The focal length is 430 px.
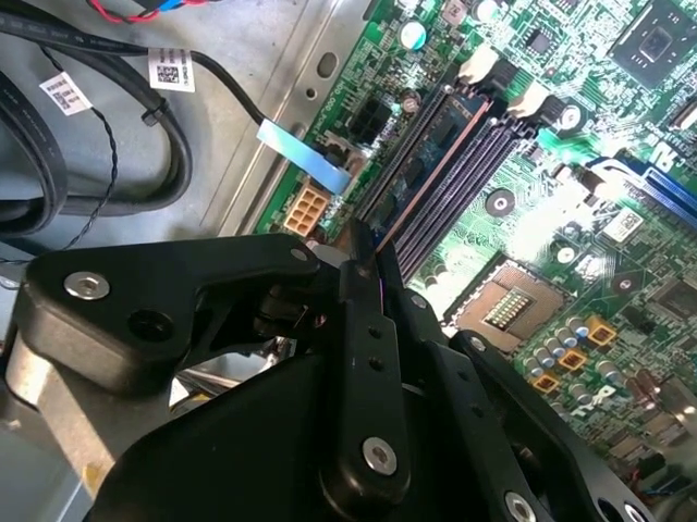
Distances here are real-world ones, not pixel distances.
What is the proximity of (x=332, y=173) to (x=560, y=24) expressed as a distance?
9.1 centimetres

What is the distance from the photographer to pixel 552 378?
0.211m

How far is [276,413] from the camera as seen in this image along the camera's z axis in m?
0.071

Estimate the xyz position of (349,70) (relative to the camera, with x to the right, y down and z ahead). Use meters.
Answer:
(0.000, -0.066, 0.149)

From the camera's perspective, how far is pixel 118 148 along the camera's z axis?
0.174 meters

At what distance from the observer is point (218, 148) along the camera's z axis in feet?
0.574

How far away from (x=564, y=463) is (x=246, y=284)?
0.246ft

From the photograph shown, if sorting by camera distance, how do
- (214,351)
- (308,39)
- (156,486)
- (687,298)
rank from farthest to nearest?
(687,298) → (308,39) → (214,351) → (156,486)

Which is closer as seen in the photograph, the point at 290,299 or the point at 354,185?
the point at 290,299

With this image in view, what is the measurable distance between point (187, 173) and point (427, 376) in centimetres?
13.2

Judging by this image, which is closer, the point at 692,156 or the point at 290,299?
the point at 290,299

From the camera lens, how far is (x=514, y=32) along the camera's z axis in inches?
5.62

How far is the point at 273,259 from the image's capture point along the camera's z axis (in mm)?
103

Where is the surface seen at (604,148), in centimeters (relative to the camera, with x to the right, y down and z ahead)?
(9.8, -4.3, 16.3)

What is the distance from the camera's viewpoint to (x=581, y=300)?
197 mm

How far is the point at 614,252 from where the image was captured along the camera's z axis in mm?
185

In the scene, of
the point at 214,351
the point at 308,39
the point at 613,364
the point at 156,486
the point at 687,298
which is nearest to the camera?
the point at 156,486

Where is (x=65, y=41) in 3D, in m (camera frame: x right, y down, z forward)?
(-0.084, -0.065, 0.127)

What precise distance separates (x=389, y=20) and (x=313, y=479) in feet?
0.451

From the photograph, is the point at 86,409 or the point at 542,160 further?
the point at 542,160

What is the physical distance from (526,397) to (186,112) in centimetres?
15.3

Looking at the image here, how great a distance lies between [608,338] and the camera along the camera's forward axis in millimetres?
199

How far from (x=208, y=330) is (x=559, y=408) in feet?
0.685
